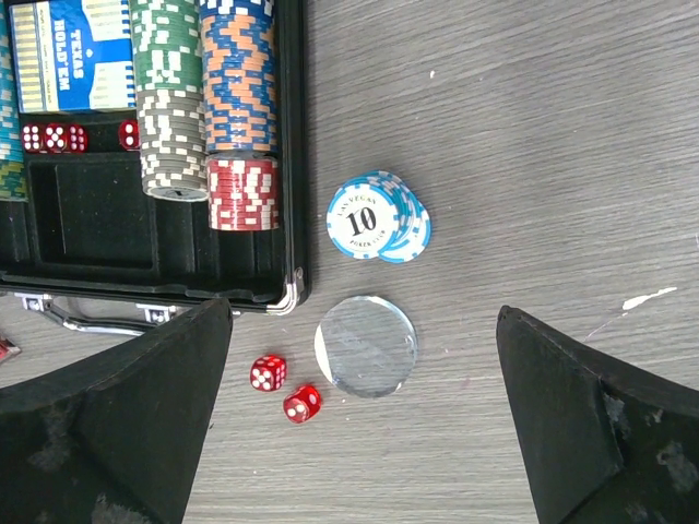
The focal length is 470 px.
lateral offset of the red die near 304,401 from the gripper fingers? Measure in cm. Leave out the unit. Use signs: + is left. 3.8
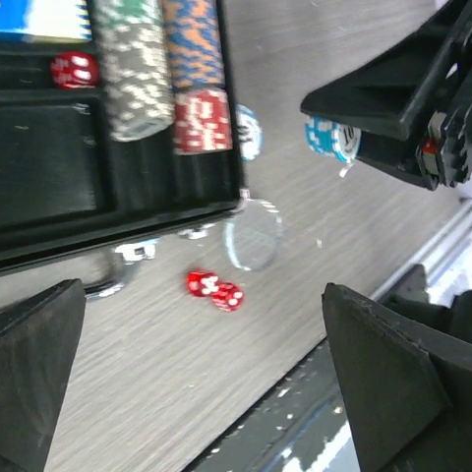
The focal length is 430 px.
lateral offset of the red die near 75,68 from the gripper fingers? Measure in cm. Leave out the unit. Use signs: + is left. 7.2
